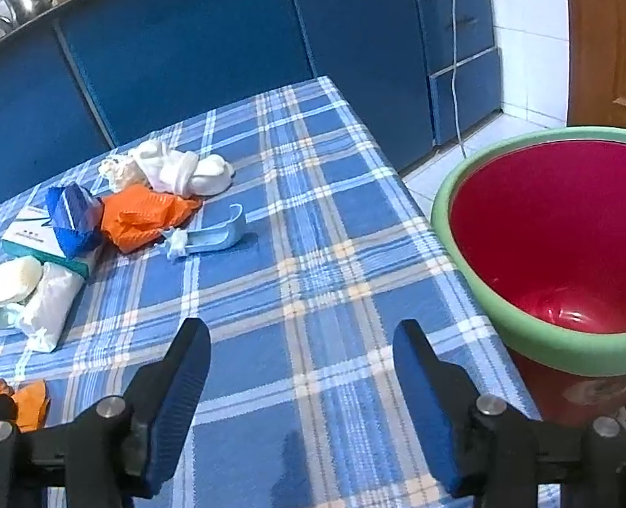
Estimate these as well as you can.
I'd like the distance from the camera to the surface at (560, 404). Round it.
About 0.27 m.

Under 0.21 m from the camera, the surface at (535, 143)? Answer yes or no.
No.

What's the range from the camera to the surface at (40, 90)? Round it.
About 0.56 m.

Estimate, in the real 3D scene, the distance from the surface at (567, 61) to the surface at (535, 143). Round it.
About 1.04 m.

